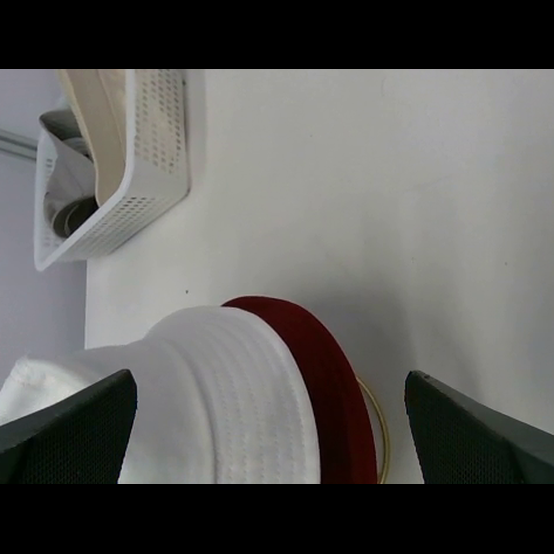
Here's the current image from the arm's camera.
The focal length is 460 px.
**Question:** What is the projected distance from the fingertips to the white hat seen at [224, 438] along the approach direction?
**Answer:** 1.7cm.

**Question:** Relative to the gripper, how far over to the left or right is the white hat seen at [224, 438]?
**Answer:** 2.4cm to the left.

